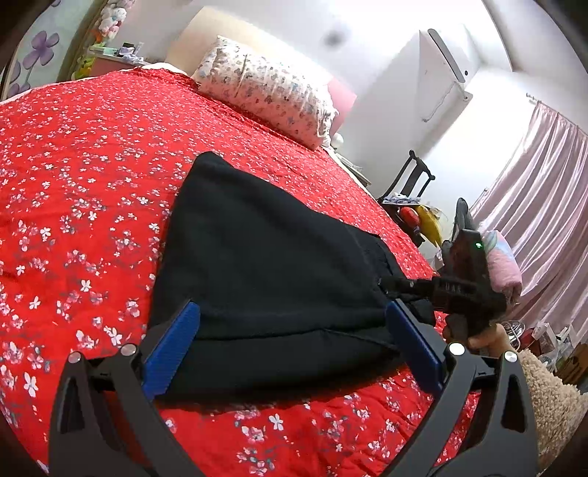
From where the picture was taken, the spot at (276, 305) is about 5.7 inches away.
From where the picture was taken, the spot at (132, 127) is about 10.8 inches away.
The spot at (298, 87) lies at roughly 35.7 inches from the camera.
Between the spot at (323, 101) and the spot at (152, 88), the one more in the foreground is the spot at (152, 88).
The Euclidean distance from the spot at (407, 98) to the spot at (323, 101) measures 58.1 inches.
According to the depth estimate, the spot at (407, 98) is 69.3 inches from the camera.
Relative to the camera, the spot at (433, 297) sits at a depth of 8.1 inches.
